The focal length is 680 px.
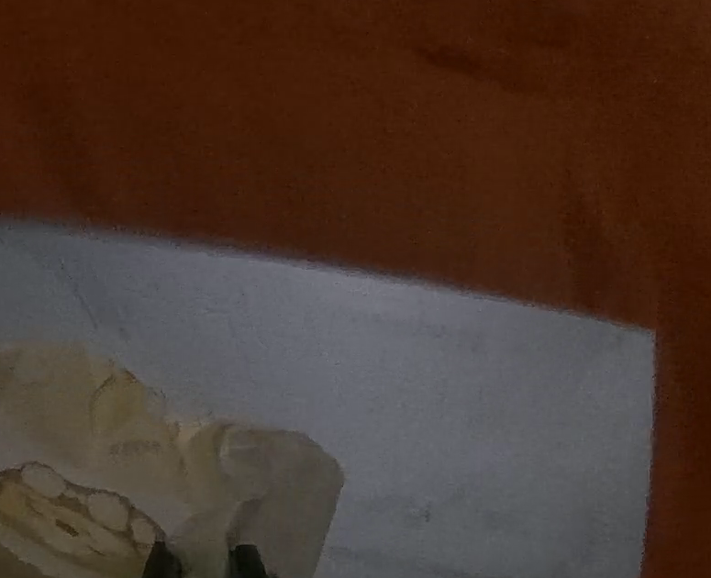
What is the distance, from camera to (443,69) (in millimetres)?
455

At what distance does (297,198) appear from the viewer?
1.317 ft

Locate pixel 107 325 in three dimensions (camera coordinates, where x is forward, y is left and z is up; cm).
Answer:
(32.9, 12.5, -1.7)

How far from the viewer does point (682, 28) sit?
477mm

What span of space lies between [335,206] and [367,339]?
107 mm

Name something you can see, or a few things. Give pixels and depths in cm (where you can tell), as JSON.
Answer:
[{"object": "crumpled cream bag", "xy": [114, 481]}, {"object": "white sheet", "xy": [435, 444], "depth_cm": 29.2}]

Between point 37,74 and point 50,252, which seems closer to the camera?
point 50,252

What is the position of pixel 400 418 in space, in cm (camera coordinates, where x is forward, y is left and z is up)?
(29.8, -2.0, -5.7)

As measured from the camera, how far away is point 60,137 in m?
0.442

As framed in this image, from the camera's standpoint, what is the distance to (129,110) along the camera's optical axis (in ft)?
1.476

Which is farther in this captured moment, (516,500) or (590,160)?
(590,160)

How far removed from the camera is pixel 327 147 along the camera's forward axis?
42.2 centimetres

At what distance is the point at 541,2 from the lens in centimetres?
49.1

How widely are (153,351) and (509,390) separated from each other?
0.170 m

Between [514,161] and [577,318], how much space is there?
0.129 meters

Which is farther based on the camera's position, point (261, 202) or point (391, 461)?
point (261, 202)

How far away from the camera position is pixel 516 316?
1.060 feet

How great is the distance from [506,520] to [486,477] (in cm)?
2.1
